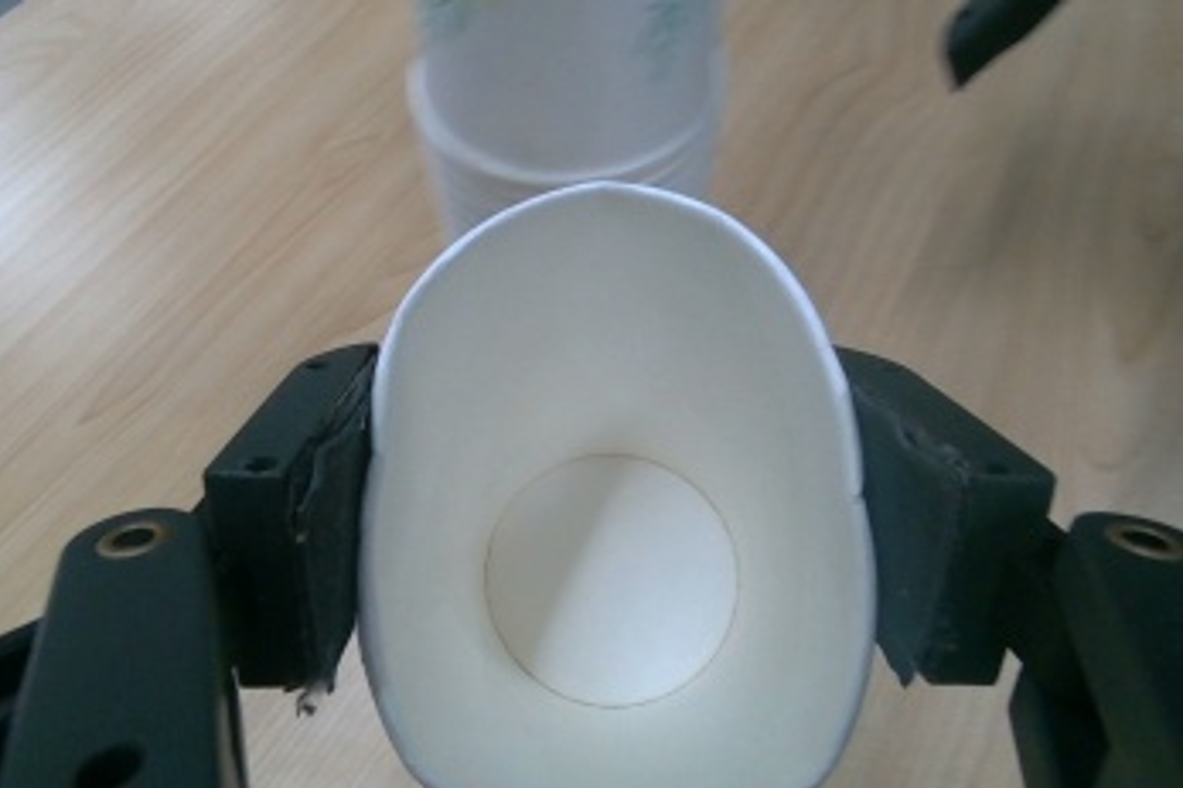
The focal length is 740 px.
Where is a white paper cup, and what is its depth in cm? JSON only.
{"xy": [567, 80], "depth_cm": 13.8}
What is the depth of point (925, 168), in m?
0.28
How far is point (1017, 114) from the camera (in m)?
0.29
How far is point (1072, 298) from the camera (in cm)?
25.1
